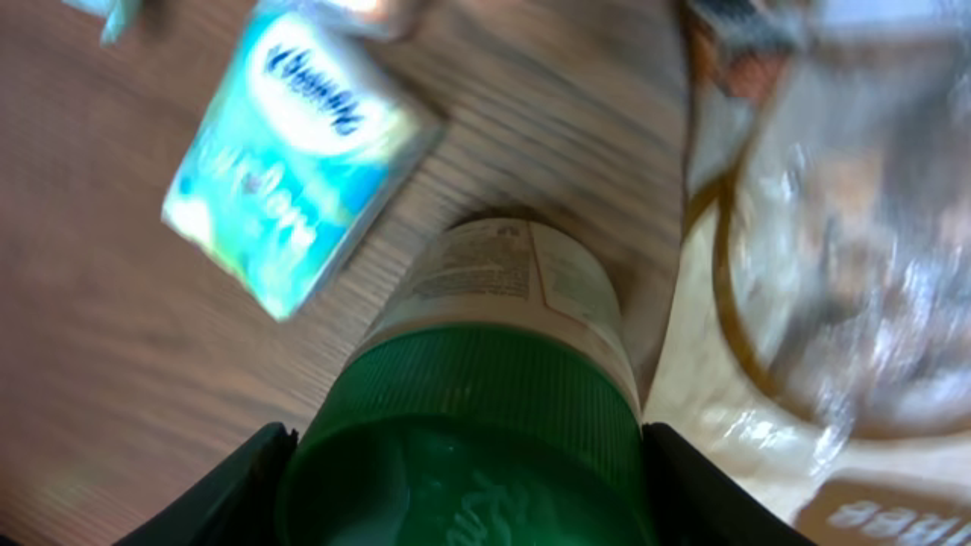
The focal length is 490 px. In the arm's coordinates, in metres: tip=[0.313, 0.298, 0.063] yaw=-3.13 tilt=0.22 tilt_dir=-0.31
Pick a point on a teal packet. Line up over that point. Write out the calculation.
Teal packet: pixel (314, 137)
Where the gripper would land: (528, 304)
Gap right in the picture ≈ -0.052 m
Gap up in the picture ≈ 0.054 m
Picture right, in the arm's axes = (cos(yaw), sin(yaw)) = (cos(-3.13), sin(-3.13)) = (-1.000, -0.012)
Picture up, in the arm's axes = (-sin(yaw), cos(yaw)) = (0.012, -1.000)
Move = gap right × picture right + gap up × picture up = -0.052 × (-1.000, -0.012) + 0.054 × (0.012, -1.000) = (0.053, -0.053) m
New position = tip + move = (0.313, 0.298) + (0.053, -0.053) = (0.366, 0.245) m
Distance to move = √(0.053² + (-0.053)²) = 0.075 m
Lined up to begin with (within 0.02 m)? 0.075 ≥ 0.02, so no
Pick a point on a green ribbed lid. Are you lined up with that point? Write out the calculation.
Green ribbed lid: pixel (487, 378)
Where the gripper would land: (528, 304)
Gap right in the picture ≈ 0.003 m
Gap up in the picture ≈ 0.025 m, after correcting for the viewing angle (in raw pixels, the point is below the landing spot)
Picture right, in the arm's axes = (cos(yaw), sin(yaw)) = (cos(-3.13), sin(-3.13)) = (-1.000, -0.012)
Picture up, in the arm's axes = (-sin(yaw), cos(yaw)) = (0.012, -1.000)
Move = gap right × picture right + gap up × picture up = 0.003 × (-1.000, -0.012) + 0.025 × (0.012, -1.000) = (-0.003, -0.025) m
New position = tip + move = (0.313, 0.298) + (-0.003, -0.025) = (0.310, 0.273) m
Distance to move = √((-0.003)² + (-0.025)²) = 0.025 m
Lined up (within 0.02 m)? 0.025 ≥ 0.02, so no
